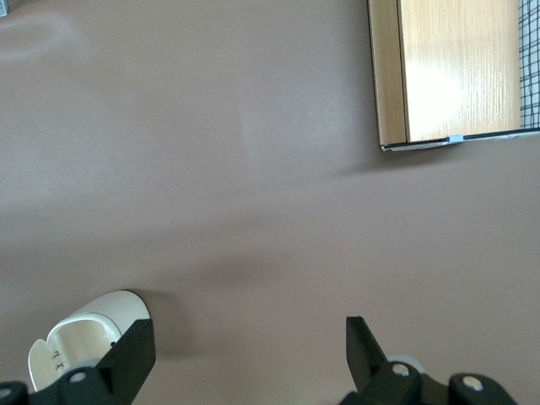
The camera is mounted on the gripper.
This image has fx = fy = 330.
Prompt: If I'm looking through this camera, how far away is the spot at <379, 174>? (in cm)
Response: I'd say 62.3 cm.

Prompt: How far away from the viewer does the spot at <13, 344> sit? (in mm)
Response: I'd say 698 mm.

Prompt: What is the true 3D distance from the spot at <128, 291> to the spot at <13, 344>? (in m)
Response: My estimate is 0.295 m.

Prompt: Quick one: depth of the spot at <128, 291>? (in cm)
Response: 66.3 cm or so.

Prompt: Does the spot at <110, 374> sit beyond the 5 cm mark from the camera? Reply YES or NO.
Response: YES

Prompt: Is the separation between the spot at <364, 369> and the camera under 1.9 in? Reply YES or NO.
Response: NO

